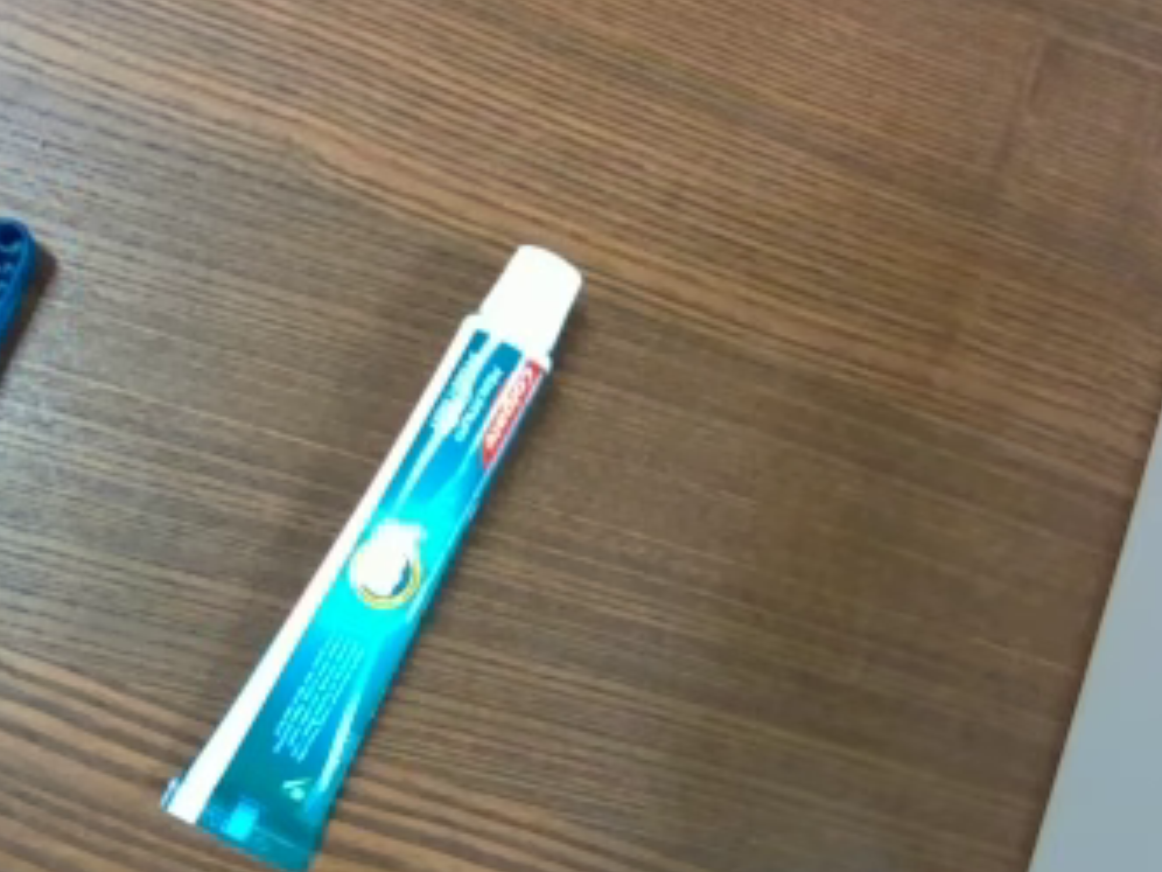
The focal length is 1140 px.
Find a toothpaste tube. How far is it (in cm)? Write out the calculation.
Location: (253, 793)
Edges: (231, 839), (527, 247)
Span in the image = √((527 - 231)² + (839 - 247)²) = 662 px
Real span ≈ 14.2 cm
Distance from the camera = focal length × real span / span in the image = 1140 × 14.2 / 662 = 24.5 cm
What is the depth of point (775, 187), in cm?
26.8
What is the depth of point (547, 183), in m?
0.261
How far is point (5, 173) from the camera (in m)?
0.247
